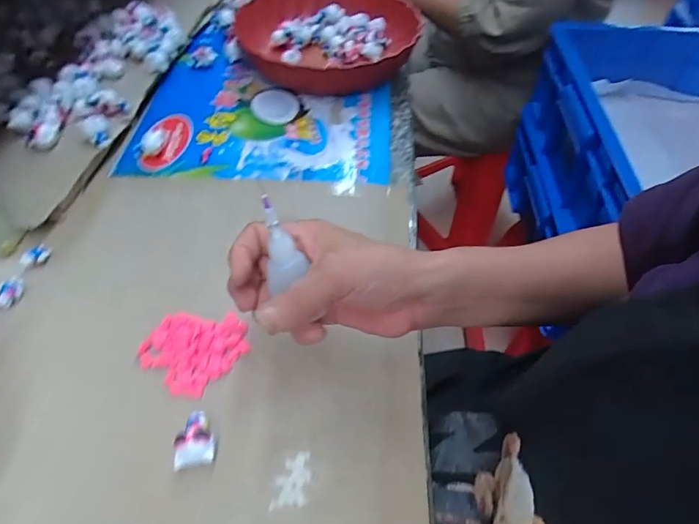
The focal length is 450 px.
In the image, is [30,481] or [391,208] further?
[391,208]

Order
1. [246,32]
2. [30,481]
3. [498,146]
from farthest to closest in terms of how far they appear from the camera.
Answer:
[498,146], [246,32], [30,481]

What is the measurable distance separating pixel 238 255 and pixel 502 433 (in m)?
0.21

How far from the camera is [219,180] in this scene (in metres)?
0.47

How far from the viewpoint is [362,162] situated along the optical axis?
1.627 ft

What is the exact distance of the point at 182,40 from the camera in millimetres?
609

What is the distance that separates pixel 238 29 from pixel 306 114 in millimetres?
229

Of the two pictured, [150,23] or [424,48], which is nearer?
[150,23]

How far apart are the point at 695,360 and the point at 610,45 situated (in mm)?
630

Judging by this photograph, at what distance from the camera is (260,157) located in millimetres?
498

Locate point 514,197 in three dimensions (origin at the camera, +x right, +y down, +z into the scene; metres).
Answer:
(0.310, -0.121, 0.825)

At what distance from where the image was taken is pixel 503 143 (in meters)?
0.88

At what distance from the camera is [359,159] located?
19.60 inches

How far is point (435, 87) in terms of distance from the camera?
818 millimetres

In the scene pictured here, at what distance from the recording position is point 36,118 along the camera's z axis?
1.613ft

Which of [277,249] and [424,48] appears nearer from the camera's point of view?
[277,249]

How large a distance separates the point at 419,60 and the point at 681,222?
0.77 metres

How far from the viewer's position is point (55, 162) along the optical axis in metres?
0.47

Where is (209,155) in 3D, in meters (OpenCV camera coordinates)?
(-0.153, -0.117, 0.496)

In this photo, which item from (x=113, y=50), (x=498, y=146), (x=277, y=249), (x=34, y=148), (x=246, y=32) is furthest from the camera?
(x=498, y=146)

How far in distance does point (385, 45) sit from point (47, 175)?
1.457 ft

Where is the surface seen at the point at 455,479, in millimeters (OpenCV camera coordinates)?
(77, 157, 318)

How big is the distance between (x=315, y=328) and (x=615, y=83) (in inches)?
26.53
